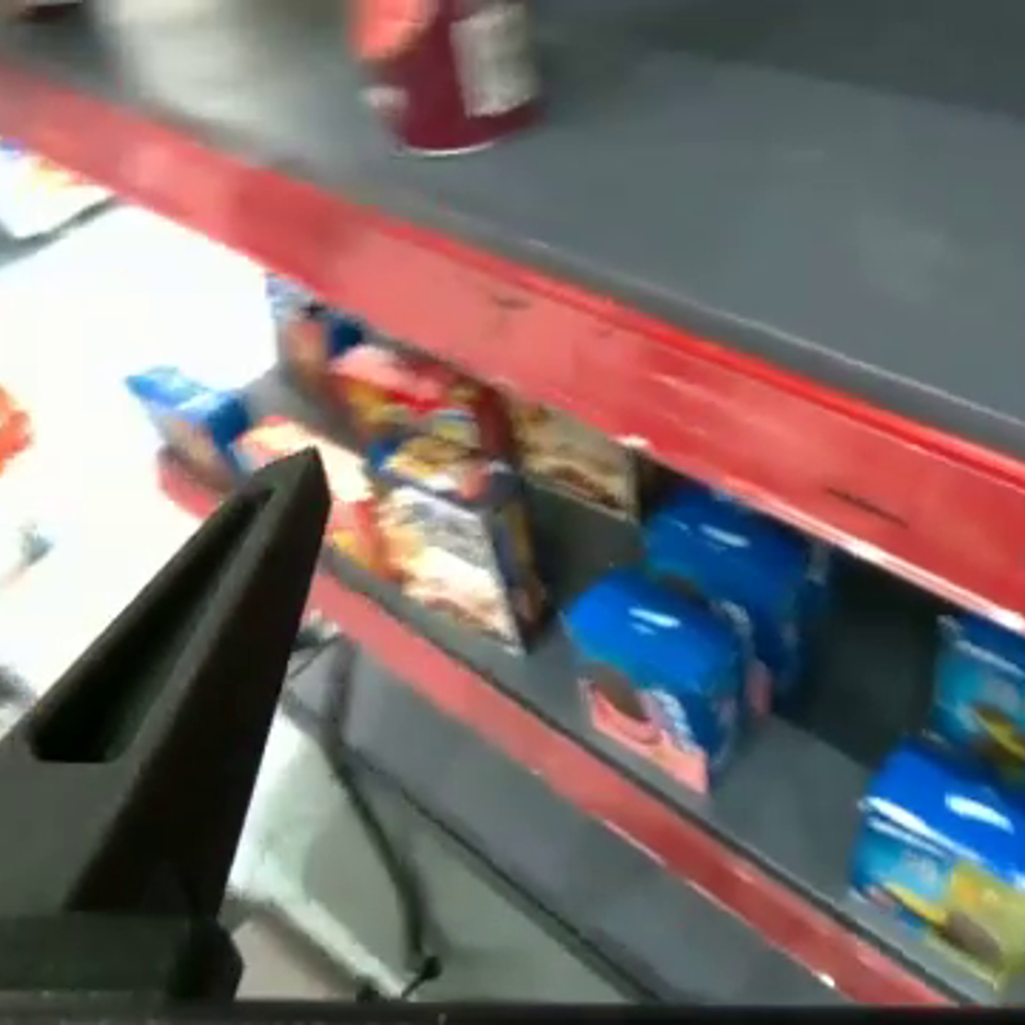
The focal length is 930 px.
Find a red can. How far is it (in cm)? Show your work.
Pixel: (442, 46)
Endpoints: (371, 76), (533, 76)
Size in pixels = 533 - 371 = 162 px
True size ≈ 6.0 cm
Distance from the camera = focal length × true size / size in pixels = 930 × 6.0 / 162 = 34.4 cm
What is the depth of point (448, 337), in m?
0.321
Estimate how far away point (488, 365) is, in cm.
31.4
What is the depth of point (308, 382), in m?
0.833
